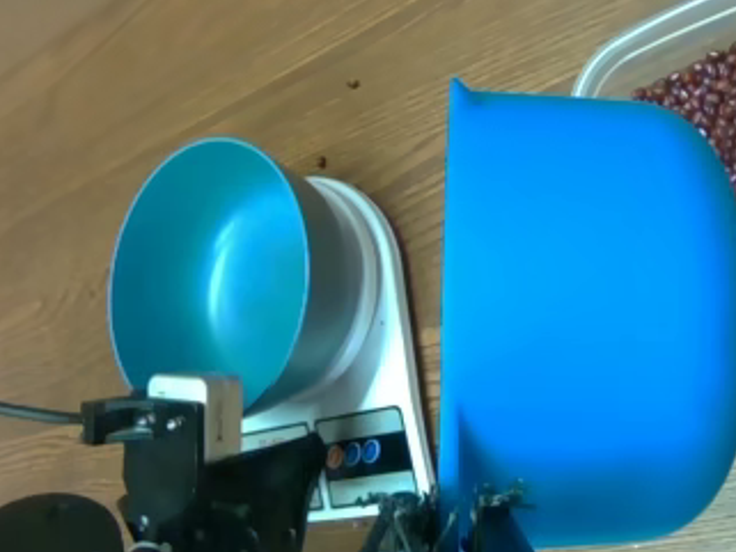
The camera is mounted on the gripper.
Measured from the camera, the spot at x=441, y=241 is 0.461 metres away.
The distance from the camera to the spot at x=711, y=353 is 0.086 metres.
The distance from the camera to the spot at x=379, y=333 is 0.455 metres.
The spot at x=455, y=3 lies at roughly 0.476 metres from the camera.
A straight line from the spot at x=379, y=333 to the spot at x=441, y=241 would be 0.068 metres long.
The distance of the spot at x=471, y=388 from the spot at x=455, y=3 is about 0.436 metres.
